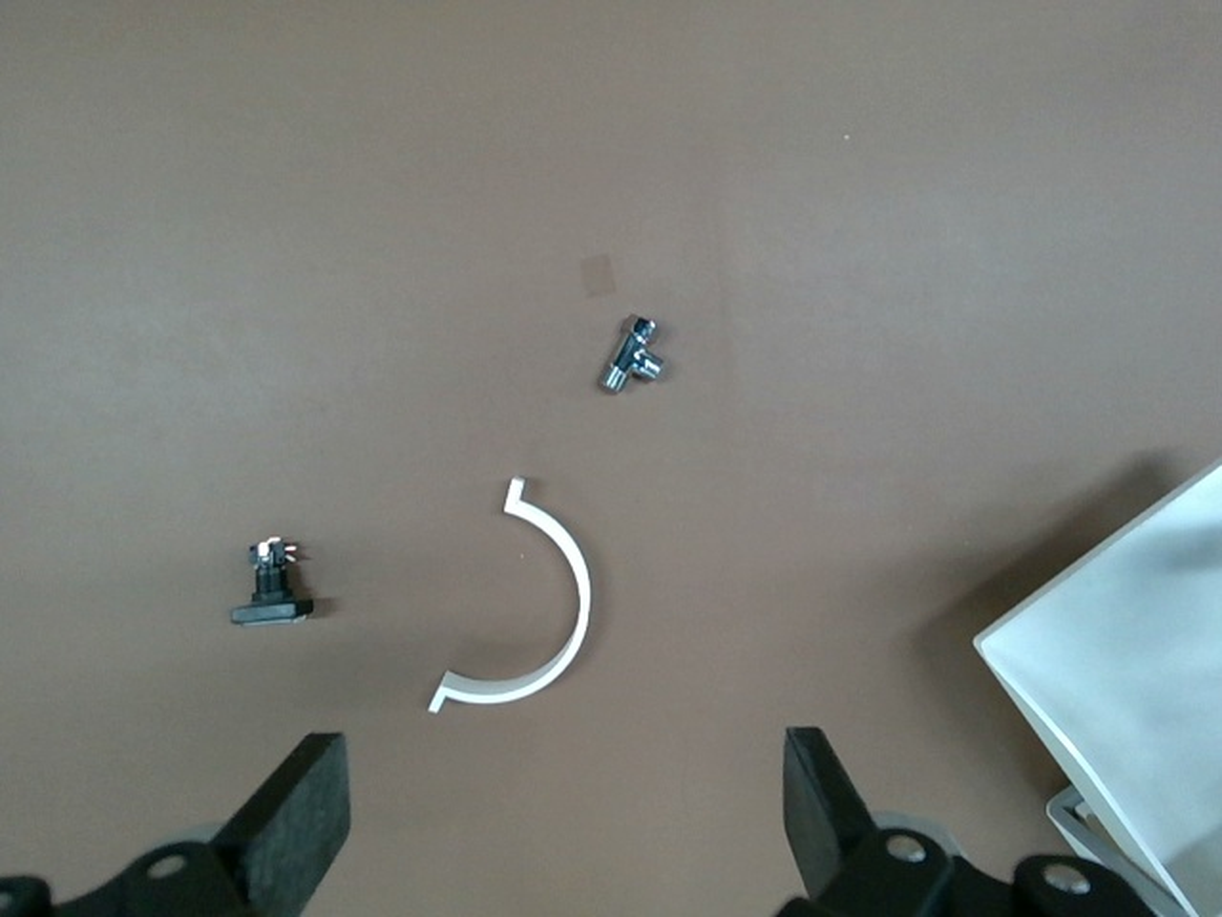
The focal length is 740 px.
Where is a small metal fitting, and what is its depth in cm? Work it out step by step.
Pixel: (634, 358)
Opposite edges: (617, 350), (661, 369)
Apparent span = sqrt((661 - 617)**2 + (369 - 350)**2) = 48 px
Actual span ~ 3.6 cm
Distance = focal length * actual span / apparent span = 740 * 3.6 / 48 = 55.5 cm
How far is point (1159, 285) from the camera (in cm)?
56.8
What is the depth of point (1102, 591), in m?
0.585
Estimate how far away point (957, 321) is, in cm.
56.9
